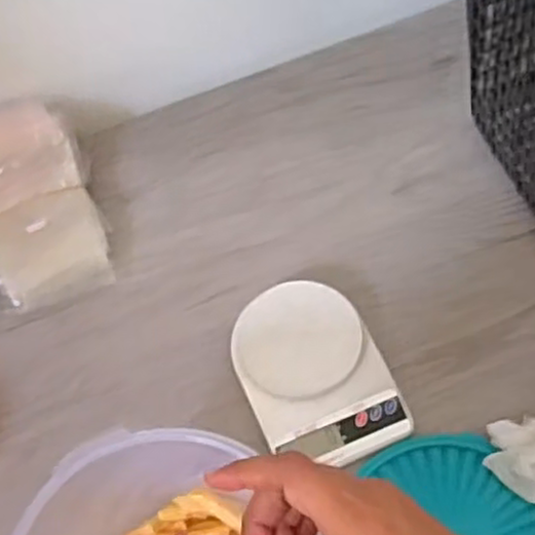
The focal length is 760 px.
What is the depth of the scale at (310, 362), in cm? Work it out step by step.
Edges: (272, 286), (354, 462)
Real span: about 18.1 cm
Span in pixels = sqrt((354 - 272)^2 + (462 - 286)^2) = 194 px
Depth = focal length * real span / span in pixels = 760 * 18.1 / 194 = 70.9 cm
